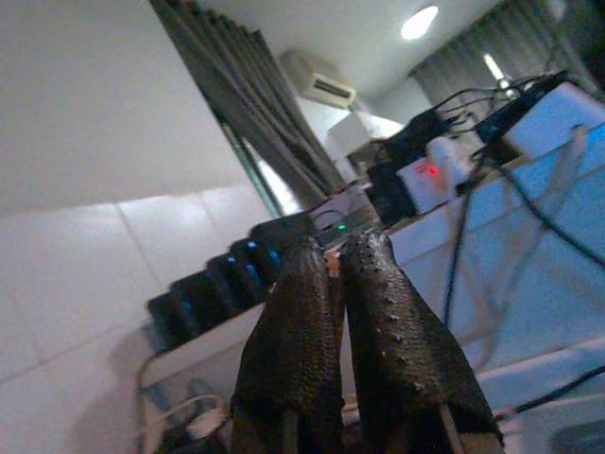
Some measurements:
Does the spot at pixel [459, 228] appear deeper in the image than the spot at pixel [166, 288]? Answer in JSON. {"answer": false}
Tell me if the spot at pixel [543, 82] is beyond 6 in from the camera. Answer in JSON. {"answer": true}
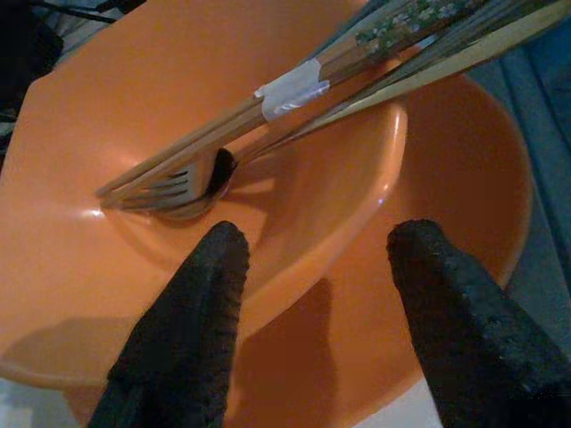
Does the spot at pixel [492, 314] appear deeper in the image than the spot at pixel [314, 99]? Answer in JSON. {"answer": false}
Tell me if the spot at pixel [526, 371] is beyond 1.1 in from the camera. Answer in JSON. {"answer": true}
